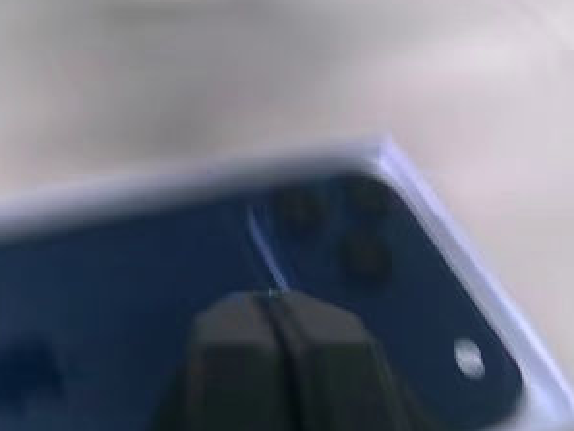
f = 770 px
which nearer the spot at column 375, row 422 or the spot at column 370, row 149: the spot at column 375, row 422
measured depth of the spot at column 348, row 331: 0.08 metres
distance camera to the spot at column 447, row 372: 0.18 metres
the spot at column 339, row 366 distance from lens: 0.07 metres
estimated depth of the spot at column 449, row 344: 0.19 metres
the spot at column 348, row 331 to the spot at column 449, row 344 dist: 0.12 metres
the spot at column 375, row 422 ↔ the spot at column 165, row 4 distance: 0.24 metres
